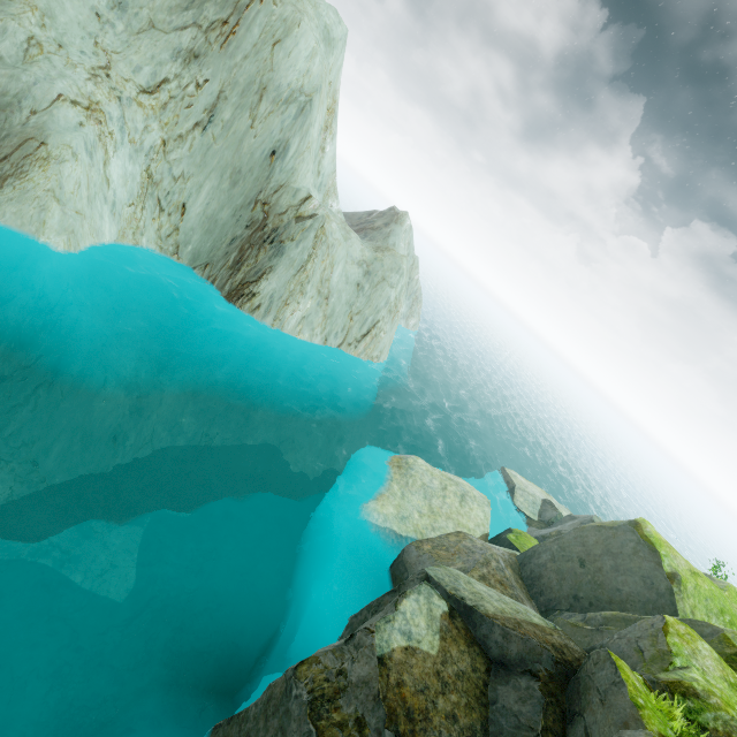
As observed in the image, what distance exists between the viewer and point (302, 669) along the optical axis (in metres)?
5.98

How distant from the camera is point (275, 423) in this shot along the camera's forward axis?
22359 millimetres

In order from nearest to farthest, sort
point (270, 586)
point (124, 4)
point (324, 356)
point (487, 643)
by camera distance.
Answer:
point (487, 643), point (270, 586), point (124, 4), point (324, 356)

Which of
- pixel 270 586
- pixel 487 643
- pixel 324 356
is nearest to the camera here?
pixel 487 643

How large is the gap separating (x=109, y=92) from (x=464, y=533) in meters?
21.9

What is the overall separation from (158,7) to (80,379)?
15.8 meters

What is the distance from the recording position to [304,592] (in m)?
12.4

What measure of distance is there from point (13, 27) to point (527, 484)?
113ft

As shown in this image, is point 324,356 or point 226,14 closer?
point 226,14

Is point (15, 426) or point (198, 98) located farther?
point (198, 98)

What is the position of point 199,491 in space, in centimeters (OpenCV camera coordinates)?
(-885, 643, 1933)

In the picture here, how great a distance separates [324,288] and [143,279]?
8940 mm

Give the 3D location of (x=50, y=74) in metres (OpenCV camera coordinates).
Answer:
(-11.26, -10.40, 13.03)

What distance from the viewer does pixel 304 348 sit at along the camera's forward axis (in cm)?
2188

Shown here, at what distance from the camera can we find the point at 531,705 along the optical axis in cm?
605

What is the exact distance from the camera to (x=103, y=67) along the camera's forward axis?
1439cm

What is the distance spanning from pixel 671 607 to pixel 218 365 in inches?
793

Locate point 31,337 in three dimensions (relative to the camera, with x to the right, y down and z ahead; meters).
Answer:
(-13.16, -1.19, 14.40)

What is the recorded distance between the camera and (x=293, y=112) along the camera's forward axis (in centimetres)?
1770

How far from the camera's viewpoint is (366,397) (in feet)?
91.2

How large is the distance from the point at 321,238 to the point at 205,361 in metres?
8.79

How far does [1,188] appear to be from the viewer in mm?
12695

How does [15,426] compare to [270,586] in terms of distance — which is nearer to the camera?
[270,586]
